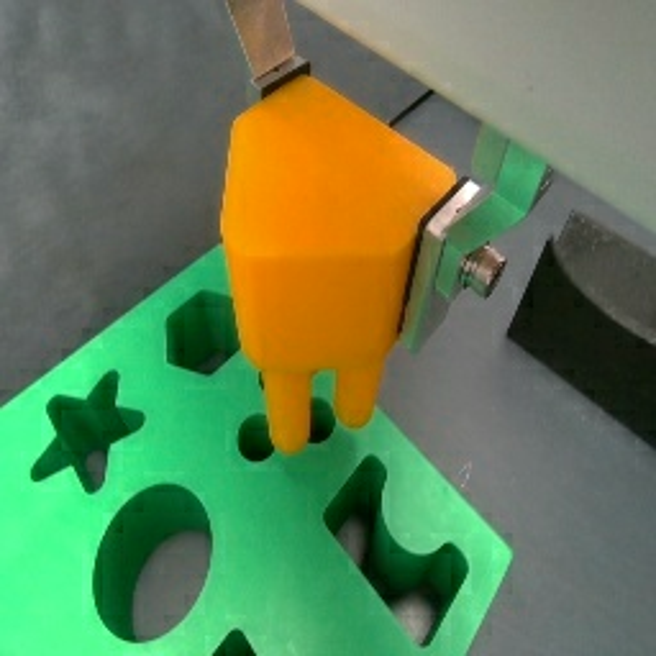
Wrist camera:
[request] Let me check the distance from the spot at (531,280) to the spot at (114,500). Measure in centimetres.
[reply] 28.0 cm
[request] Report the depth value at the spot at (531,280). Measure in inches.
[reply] 11.1 in
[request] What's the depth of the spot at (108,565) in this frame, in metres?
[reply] 0.193 m
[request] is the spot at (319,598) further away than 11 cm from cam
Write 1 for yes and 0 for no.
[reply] 1
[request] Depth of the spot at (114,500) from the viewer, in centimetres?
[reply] 19.5 cm
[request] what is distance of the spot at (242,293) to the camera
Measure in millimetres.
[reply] 111 mm
